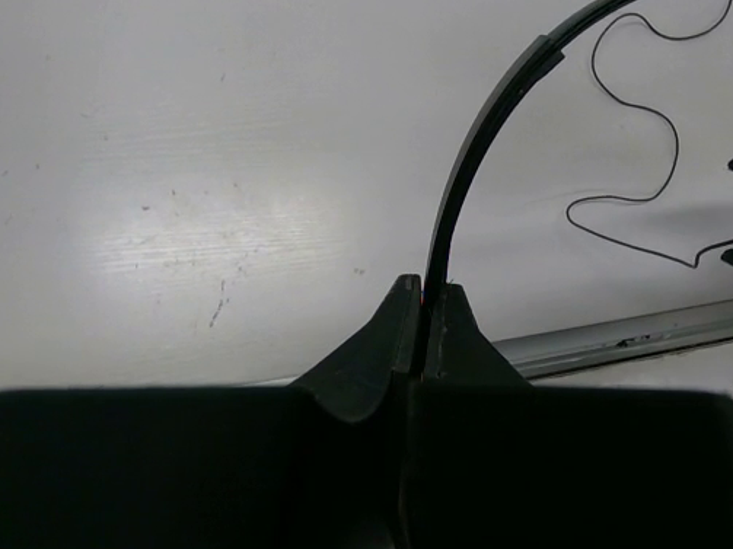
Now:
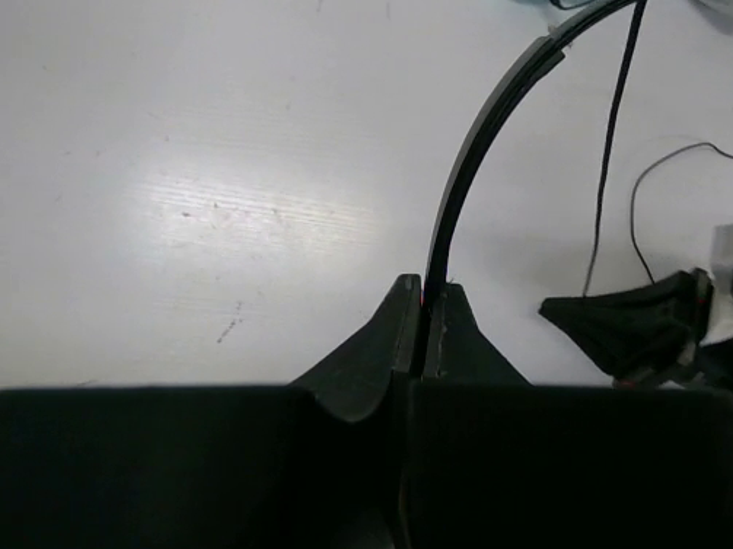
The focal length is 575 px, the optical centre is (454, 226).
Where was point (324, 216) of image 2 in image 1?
[285, 179]
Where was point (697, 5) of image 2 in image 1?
out of view
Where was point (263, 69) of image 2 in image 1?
[186, 46]
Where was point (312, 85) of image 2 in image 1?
[241, 52]
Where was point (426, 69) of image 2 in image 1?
[351, 13]
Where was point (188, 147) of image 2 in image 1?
[130, 140]
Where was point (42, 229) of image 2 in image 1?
[0, 254]
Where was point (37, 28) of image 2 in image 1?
out of view
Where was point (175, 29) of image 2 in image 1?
[85, 24]
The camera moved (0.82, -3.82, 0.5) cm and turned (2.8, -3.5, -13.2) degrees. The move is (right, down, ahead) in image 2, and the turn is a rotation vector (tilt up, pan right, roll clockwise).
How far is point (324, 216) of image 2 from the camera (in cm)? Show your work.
Match in image 1: (285, 179)
Lens distortion: small
Corrected for the turn = (285, 179) rotated by (-2.8, 3.5, 13.2) degrees = (334, 175)
Shift in y = 175 - 216 = -41 px
Pixels from centre = 175 - 226 = -51 px
Depth = (focal length * move down - pixels from centre * move ahead) / shift = (575 * (-3.82) - (-51) * 0.5) / (-41) = (-2196.5 - (-25.5)) / (-41) = -2171 / (-41) = 53.0 cm
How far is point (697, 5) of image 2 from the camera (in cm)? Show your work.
Match in image 1: out of view, so can't triangulate
Estimated depth: about 61.1 cm
